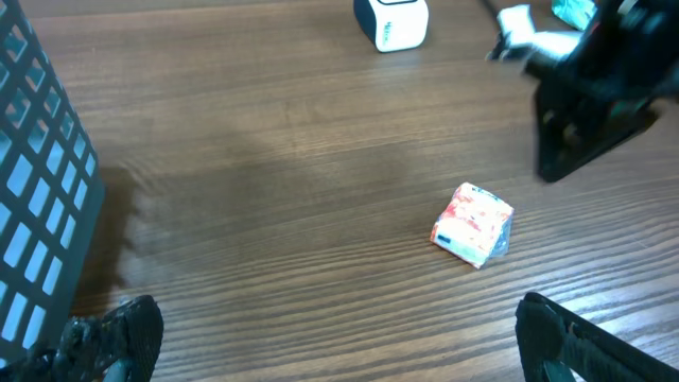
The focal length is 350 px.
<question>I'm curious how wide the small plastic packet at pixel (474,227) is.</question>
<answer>That'd be about 7.0 cm.</answer>
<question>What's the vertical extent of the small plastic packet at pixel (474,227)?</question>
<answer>It stands 3.7 cm high.</answer>
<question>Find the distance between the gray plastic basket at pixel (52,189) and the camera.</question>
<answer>Around 24.2 cm.</answer>
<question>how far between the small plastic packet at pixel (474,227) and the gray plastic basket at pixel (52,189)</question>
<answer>I'd say 33.5 cm.</answer>
